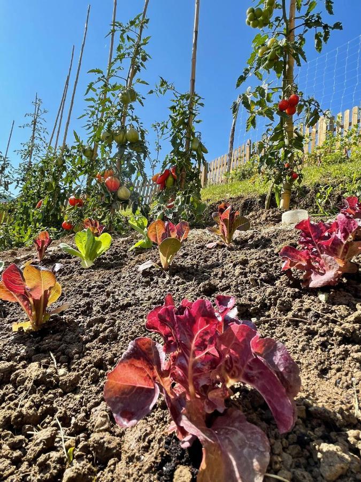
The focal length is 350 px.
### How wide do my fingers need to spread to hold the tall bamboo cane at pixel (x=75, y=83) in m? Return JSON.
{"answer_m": 0.02}

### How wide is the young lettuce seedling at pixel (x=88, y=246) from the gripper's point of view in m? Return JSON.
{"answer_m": 0.13}

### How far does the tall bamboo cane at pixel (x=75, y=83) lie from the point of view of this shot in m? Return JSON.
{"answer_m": 2.87}

